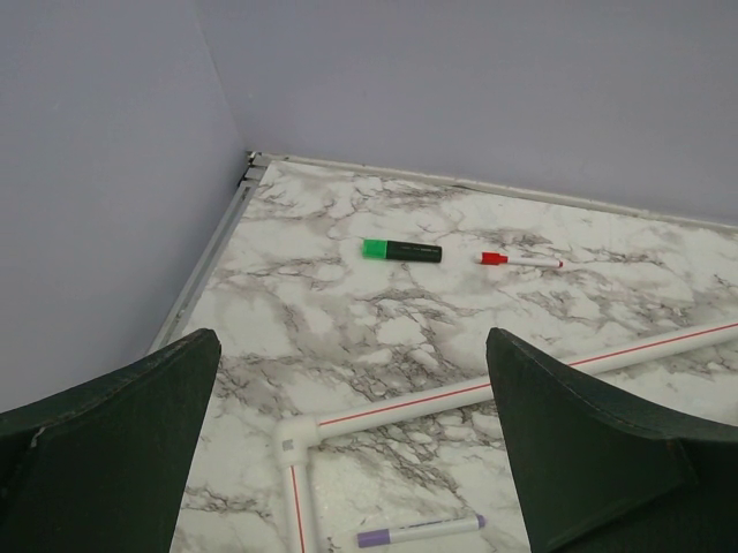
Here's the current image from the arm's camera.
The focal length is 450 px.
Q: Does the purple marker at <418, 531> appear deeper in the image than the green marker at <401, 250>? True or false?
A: False
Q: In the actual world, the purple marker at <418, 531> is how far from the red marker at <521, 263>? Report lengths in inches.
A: 13.6 inches
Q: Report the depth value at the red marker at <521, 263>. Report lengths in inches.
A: 23.3 inches
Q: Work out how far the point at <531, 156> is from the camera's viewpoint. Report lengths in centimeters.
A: 61.9 centimeters
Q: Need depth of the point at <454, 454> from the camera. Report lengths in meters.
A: 0.469 meters
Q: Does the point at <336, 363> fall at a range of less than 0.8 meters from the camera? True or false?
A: True
